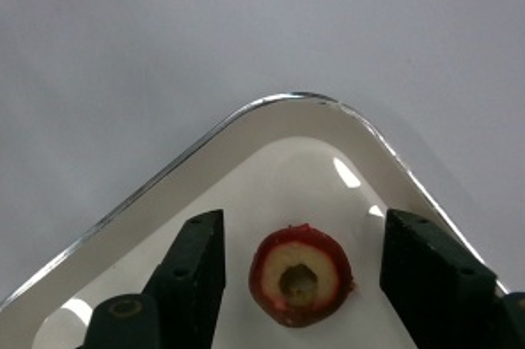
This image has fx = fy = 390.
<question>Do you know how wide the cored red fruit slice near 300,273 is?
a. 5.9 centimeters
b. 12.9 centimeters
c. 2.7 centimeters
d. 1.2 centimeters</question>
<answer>c</answer>
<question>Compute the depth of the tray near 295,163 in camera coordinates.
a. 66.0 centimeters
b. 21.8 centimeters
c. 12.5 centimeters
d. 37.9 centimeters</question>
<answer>c</answer>
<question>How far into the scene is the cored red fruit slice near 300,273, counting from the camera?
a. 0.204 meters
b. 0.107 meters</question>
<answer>b</answer>
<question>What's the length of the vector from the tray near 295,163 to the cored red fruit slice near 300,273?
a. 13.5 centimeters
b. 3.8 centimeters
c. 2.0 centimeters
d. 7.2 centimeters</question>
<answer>b</answer>
